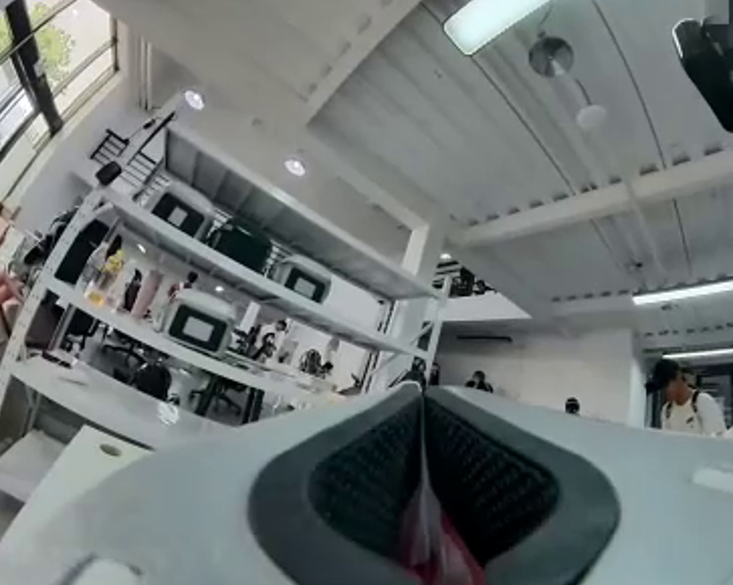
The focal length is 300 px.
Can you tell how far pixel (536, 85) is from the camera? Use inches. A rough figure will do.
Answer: 55 inches
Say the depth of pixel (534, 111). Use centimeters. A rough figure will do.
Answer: 157 centimeters
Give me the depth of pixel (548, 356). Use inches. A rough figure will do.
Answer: 195 inches
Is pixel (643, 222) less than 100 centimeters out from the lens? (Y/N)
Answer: N
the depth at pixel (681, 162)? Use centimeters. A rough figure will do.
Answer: 135 centimeters
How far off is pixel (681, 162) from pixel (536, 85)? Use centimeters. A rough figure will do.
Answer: 129 centimeters
